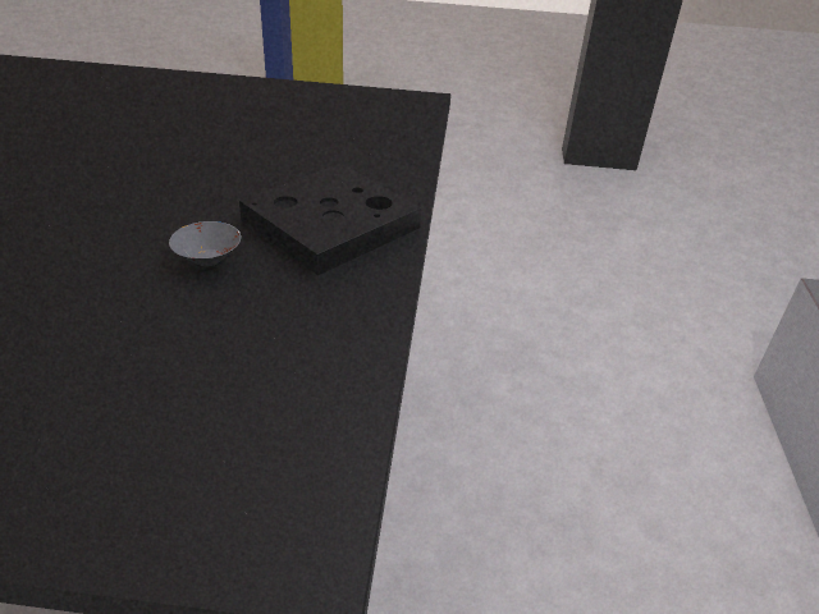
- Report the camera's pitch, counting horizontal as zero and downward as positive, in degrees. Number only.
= 38
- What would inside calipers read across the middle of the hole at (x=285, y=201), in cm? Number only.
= 3
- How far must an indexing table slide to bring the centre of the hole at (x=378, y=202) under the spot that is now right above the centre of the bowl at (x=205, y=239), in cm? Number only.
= 24
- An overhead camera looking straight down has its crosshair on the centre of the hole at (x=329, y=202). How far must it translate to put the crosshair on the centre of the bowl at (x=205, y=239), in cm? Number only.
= 18
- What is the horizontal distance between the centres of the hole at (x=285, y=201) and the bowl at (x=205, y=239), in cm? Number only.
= 13
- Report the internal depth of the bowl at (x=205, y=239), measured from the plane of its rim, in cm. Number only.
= 3
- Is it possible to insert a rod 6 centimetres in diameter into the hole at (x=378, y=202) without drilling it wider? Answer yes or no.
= No.
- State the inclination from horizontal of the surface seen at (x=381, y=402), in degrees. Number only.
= 0
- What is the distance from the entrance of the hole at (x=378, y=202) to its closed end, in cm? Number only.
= 2
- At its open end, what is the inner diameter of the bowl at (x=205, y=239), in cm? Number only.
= 8
